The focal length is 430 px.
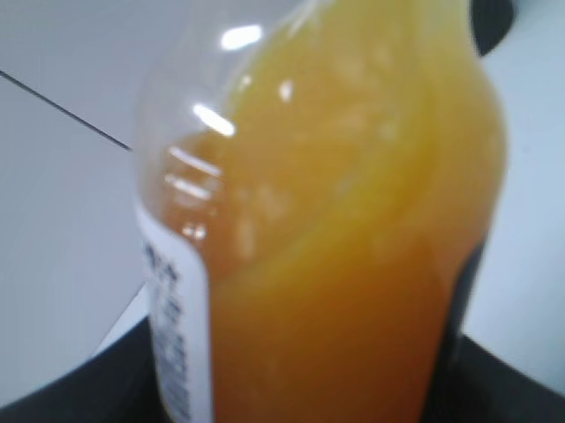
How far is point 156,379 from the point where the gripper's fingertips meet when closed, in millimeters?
48

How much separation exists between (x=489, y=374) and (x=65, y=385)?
71 millimetres

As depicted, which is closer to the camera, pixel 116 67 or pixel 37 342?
pixel 116 67

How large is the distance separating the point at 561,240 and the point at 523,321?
0.110ft

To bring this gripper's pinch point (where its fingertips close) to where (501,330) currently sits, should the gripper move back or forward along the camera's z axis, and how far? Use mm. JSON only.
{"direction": "forward", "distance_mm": 40}

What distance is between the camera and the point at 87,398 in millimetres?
67

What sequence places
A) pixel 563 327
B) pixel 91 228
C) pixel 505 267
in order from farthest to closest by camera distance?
pixel 91 228, pixel 505 267, pixel 563 327

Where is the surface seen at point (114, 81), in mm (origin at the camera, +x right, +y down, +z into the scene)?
(-132, -91, 343)

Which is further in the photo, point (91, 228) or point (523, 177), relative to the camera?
point (91, 228)

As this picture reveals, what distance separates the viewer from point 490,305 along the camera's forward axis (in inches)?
6.62

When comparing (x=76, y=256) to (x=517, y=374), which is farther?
(x=76, y=256)

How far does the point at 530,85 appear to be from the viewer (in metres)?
0.21

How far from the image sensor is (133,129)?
0.36 metres

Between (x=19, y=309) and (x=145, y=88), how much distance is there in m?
0.23

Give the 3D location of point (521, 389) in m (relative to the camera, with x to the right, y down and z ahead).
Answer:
(0.038, 0.031, 0.070)

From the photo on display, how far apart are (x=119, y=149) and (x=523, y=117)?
0.29 m

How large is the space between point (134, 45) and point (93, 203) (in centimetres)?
13.7

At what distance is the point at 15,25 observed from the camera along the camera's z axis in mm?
308

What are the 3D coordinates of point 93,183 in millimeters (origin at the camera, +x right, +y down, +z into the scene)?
(-160, -11, 369)

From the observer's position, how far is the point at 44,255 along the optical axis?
0.38 meters

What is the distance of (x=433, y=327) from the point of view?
9.1 cm

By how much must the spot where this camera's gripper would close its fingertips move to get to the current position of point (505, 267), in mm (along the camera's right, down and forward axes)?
(85, -4, 51)

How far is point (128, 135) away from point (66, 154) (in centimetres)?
5.0

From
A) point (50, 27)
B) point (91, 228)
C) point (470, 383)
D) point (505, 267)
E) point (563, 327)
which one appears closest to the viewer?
point (470, 383)

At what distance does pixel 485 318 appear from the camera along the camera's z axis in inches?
6.57

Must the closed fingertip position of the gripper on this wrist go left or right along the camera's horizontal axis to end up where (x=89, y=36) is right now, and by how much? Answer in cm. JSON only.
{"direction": "left", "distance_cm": 14.6}

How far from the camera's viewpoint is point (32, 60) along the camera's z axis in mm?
319
